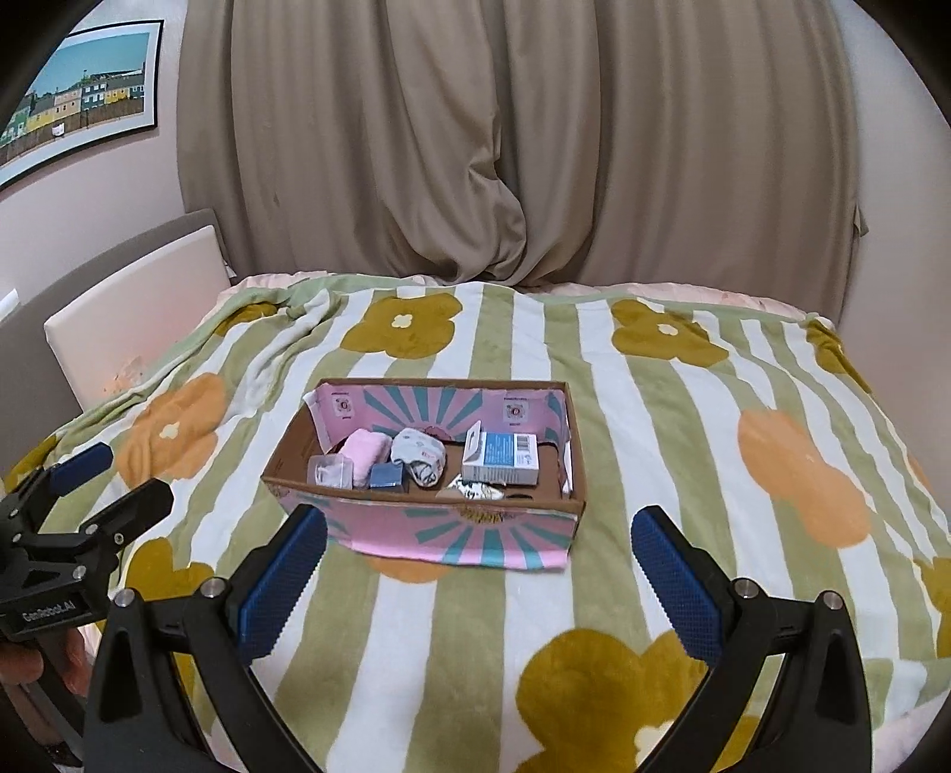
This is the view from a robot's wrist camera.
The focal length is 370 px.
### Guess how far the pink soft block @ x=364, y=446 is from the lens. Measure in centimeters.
43.2 cm

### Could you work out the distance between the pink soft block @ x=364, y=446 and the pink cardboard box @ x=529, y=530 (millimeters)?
230 mm

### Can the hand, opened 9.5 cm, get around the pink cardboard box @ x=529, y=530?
no

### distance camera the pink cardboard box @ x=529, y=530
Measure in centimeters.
30.5 cm

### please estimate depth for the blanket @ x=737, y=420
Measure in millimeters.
440 mm

